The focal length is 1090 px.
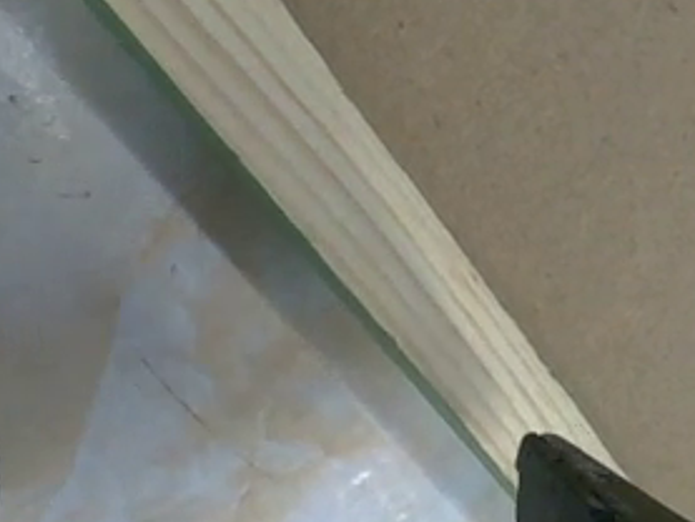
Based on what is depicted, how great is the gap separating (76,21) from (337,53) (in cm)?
3.3

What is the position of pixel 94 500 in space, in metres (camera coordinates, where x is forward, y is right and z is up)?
(0.159, -0.038, -0.036)

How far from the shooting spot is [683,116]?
6.56 inches

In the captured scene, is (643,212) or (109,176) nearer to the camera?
(109,176)

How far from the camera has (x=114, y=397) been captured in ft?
0.505

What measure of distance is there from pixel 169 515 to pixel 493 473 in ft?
0.177

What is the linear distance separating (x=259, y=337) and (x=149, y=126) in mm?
37

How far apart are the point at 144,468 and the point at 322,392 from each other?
0.099 ft

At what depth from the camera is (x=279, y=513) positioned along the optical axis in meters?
0.175

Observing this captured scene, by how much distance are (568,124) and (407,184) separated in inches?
1.14

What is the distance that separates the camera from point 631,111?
0.162 m

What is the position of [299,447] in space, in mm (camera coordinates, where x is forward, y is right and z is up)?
(172, -8, -30)

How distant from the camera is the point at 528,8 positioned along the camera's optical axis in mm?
149

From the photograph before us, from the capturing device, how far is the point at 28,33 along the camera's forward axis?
5.15 inches

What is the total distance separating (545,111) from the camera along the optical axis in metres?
0.156

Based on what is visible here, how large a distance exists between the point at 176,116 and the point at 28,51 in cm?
2.1

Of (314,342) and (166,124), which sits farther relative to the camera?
(314,342)

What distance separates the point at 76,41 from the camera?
134 millimetres

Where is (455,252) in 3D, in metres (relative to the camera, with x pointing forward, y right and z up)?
(0.151, 0.014, 0.001)

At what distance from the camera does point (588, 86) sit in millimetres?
157
